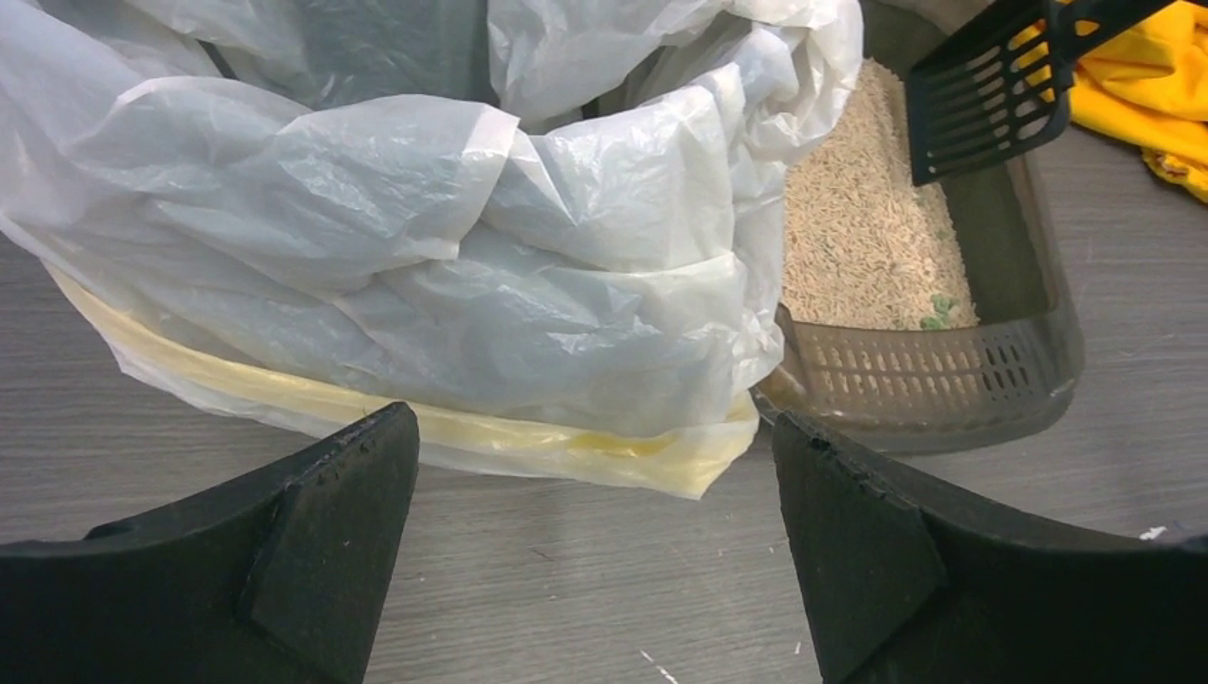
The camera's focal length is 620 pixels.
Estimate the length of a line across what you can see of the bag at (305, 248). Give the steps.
True size ≈ 21.8 cm
Edges: (26, 248), (781, 248)
Size in pixels = 781 - 26 = 755 px
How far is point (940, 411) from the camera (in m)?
0.357
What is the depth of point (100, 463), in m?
0.314
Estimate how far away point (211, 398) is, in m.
0.172
